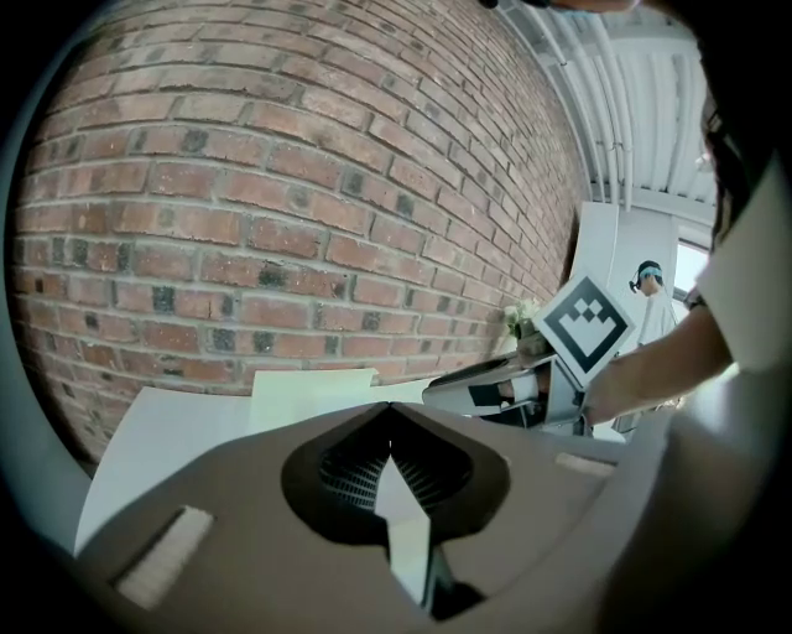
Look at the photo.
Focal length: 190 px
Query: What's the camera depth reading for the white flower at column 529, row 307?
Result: ~547 mm
